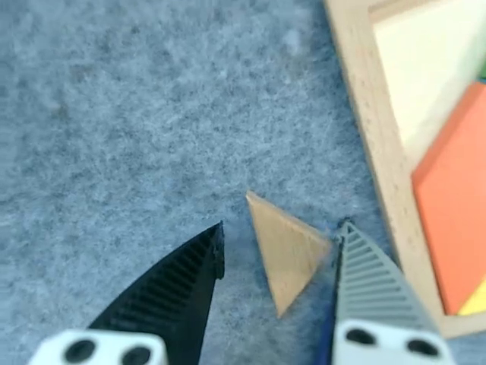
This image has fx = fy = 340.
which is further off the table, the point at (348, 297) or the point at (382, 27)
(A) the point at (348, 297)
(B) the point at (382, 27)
(A)

